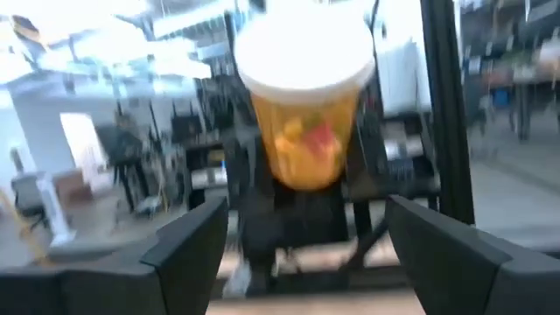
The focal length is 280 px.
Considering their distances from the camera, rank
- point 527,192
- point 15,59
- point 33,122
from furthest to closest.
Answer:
point 33,122 > point 15,59 > point 527,192

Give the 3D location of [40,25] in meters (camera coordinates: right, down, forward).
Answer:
(-3.233, -1.795, 3.751)

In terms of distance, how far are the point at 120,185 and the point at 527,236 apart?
5165 mm

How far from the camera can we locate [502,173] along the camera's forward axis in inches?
127.87

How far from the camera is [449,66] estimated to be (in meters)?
0.403

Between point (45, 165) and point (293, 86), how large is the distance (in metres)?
5.538

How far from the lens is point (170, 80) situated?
174.37 inches

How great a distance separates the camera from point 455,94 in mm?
423

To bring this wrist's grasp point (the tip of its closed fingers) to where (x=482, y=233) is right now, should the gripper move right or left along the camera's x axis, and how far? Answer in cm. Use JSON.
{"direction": "right", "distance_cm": 4.2}

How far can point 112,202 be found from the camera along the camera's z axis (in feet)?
16.680

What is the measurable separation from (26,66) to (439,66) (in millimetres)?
5433

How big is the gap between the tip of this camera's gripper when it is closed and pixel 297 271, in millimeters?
525

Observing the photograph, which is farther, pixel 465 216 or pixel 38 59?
pixel 38 59

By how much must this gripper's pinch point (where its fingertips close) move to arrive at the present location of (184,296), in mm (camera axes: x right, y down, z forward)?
(-35, 16, -38)

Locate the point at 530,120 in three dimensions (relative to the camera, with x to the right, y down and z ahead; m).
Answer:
(3.631, -0.580, 4.096)

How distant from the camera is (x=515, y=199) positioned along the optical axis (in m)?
2.634

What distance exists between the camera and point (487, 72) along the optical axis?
4.147 meters

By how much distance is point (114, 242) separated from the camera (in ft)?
11.544

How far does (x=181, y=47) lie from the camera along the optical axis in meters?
4.306

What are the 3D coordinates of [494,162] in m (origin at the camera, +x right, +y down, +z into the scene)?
(2.750, 0.030, 3.629)

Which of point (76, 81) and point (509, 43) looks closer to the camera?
point (509, 43)

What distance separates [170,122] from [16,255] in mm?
2655

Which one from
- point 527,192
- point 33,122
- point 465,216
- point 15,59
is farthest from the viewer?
point 33,122

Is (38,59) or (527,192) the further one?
(38,59)

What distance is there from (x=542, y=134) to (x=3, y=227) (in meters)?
8.928

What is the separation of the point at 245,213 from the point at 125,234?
4.257m

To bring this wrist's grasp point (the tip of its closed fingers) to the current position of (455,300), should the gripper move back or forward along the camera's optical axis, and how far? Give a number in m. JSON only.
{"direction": "back", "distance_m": 0.039}
